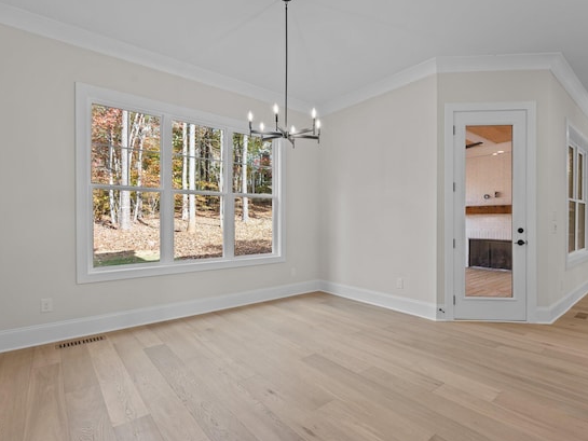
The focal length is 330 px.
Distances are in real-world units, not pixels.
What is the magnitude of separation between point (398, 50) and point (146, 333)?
13.0 ft

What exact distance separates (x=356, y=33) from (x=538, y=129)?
2283 millimetres

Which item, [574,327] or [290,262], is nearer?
[574,327]

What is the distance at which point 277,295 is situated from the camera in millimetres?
4801

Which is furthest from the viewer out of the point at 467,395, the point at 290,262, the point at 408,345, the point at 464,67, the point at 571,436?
the point at 290,262

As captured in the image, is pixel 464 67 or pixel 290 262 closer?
pixel 464 67

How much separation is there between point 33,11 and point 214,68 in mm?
1679

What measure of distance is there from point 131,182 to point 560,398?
420cm

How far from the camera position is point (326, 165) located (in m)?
5.21

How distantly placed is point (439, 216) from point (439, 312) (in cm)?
110

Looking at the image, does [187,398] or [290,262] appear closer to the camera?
[187,398]

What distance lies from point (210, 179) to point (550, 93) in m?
4.11

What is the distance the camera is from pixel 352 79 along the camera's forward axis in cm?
423

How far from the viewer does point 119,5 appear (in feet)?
9.30

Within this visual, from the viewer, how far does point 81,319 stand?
329cm

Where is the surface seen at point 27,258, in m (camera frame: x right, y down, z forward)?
(-2.39, 0.34, 3.04)

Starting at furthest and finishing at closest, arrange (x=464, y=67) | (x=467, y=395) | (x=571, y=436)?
(x=464, y=67) > (x=467, y=395) > (x=571, y=436)

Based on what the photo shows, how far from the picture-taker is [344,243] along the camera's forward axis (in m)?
4.91

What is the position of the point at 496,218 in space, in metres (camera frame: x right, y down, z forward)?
(2.31, -0.03, 3.65)

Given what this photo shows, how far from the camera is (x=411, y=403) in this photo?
2049 mm

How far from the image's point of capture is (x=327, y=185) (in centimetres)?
520

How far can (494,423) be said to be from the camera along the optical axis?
6.04 feet

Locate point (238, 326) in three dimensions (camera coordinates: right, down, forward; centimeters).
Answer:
(-59, 114, 358)
